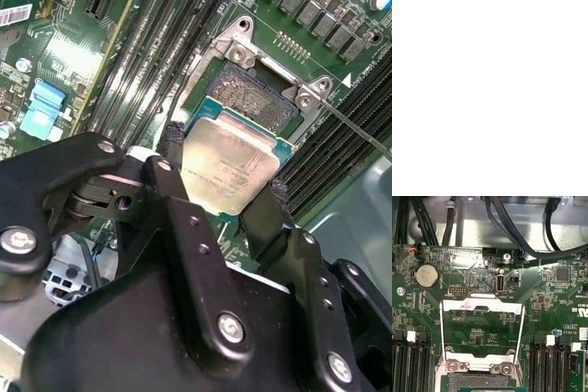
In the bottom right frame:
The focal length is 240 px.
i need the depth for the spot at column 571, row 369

approx. 0.199 m

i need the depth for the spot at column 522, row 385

approx. 0.205 m

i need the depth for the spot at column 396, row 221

approx. 0.241 m

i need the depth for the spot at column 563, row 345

approx. 0.201 m

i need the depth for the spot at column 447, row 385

approx. 0.202 m

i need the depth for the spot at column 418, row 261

approx. 0.223 m

